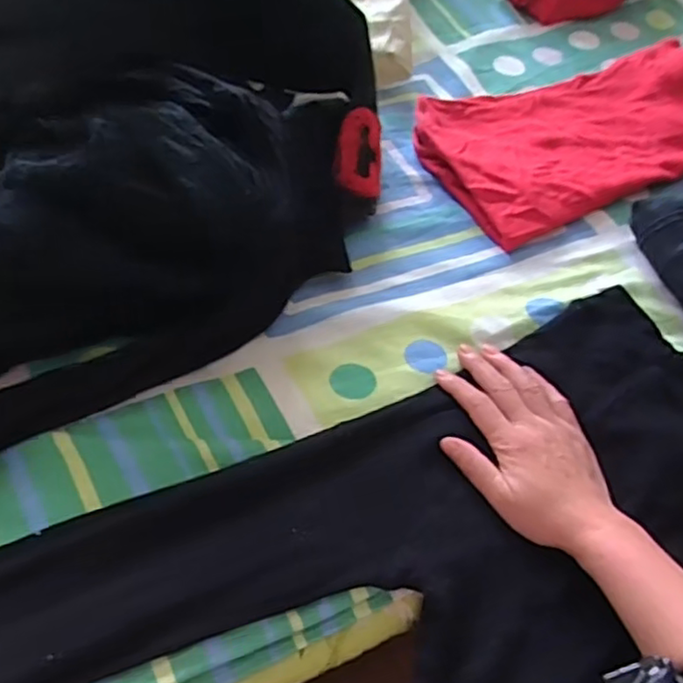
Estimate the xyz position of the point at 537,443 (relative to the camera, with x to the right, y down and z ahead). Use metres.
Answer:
(0.140, 0.073, 0.468)

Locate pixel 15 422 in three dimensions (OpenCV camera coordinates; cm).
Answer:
(-22.4, 5.7, 47.4)

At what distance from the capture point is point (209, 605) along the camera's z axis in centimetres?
39.9

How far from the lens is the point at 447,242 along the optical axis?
1.989 ft

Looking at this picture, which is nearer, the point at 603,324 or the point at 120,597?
the point at 120,597

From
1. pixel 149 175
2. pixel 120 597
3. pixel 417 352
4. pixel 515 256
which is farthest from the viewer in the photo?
pixel 515 256

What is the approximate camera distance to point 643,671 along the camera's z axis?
1.190ft

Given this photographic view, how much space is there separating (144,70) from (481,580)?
1.359 ft

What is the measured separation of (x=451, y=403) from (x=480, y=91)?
38.8cm

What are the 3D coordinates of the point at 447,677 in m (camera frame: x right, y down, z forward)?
(0.067, 0.212, 0.409)

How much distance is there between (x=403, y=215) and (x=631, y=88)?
30.6 centimetres

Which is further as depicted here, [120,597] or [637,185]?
[637,185]

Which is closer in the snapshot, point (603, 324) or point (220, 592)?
point (220, 592)

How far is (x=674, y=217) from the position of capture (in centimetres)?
56.0

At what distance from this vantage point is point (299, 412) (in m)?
0.50

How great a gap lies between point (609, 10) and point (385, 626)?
0.76 meters

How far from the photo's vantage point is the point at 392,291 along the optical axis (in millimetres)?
571

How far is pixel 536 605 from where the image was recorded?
0.43 metres

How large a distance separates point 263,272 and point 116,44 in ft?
0.58

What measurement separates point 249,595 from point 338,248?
0.29m

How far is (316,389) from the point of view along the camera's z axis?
513mm

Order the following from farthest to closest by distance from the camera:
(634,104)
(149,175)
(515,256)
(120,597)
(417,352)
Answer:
(634,104), (515,256), (417,352), (149,175), (120,597)

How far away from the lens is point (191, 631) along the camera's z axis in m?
0.40
